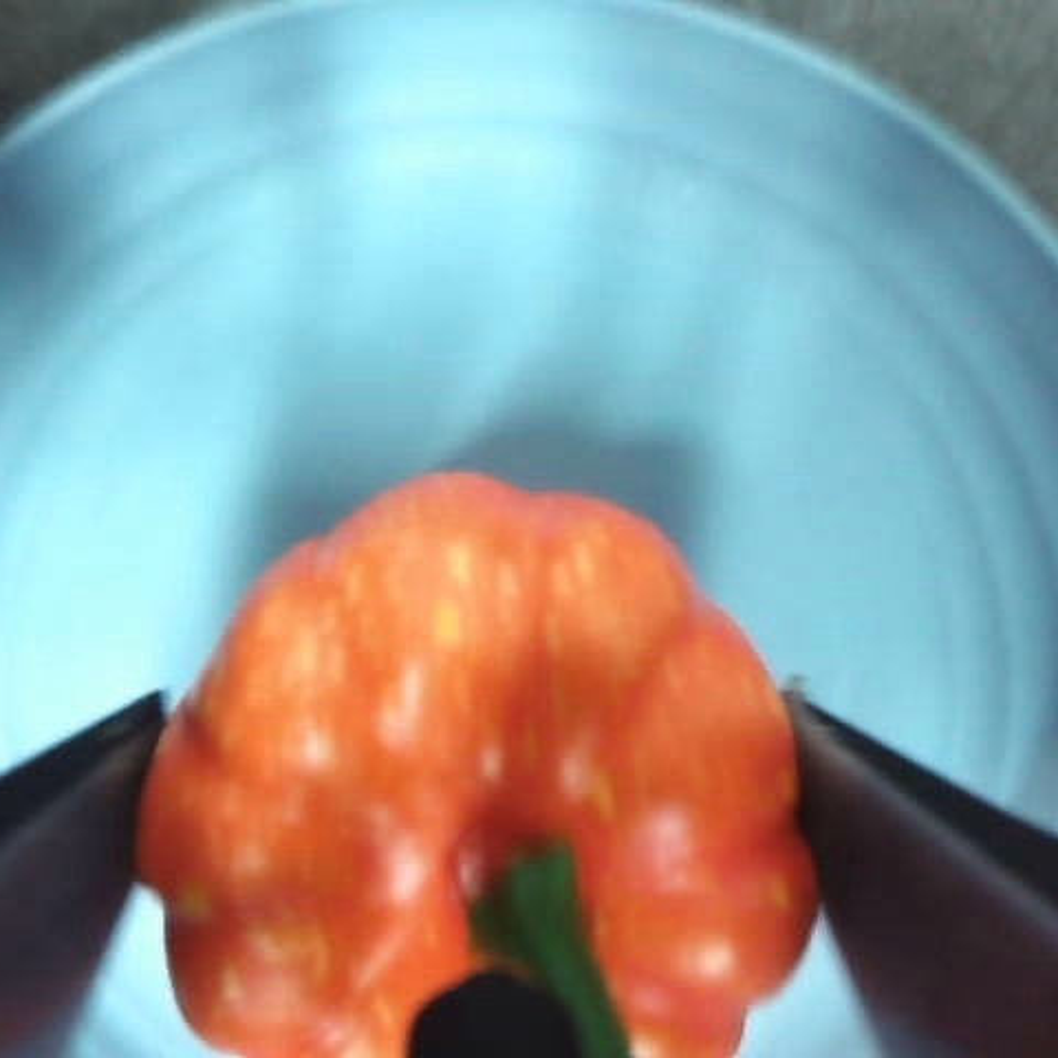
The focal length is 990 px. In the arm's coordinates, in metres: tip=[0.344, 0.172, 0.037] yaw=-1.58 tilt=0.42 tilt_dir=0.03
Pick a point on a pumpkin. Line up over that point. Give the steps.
Pumpkin: at (481, 761)
Spot straight below the gripper: (475, 717)
Offset right in the image ≈ 0.001 m
Offset up in the image ≈ 0.000 m
Image right, in the arm's axes = (cos(yaw), sin(yaw)) = (cos(-1.58), sin(-1.58)) = (-0.009, -1.000)
Image up, in the arm's axes = (-sin(yaw), cos(yaw)) = (1.000, -0.009)
Move = offset right × image right + offset up × image up = 0.001 × (-0.009, -1.000) + 0.000 × (1.000, -0.009) = (0.000, -0.001) m
New position = tip + move = (0.344, 0.172) + (0.000, -0.001) = (0.344, 0.171) m
Length of the move = √(0.000² + (-0.001)²) = 0.001 m
Already lined up (within 0.02 m)? 0.001 < 0.02, so yes
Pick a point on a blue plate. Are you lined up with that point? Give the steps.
Blue plate: at (417, 289)
Spot straight below the gripper: (475, 717)
Offset right in the image ≈ -0.011 m
Offset up in the image ≈ 0.064 m
Image right, in the arm's axes = (cos(yaw), sin(yaw)) = (cos(-1.58), sin(-1.58)) = (-0.009, -1.000)
Image up, in the arm's axes = (-sin(yaw), cos(yaw)) = (1.000, -0.009)
Move = offset right × image right + offset up × image up = -0.011 × (-0.009, -1.000) + 0.064 × (1.000, -0.009) = (0.064, 0.010) m
New position = tip + move = (0.344, 0.172) + (0.064, 0.010) = (0.408, 0.182) m
Length of the move = √(0.064² + 0.010²) = 0.065 m
Lined up (within 0.02 m)? 0.065 ≥ 0.02, so no
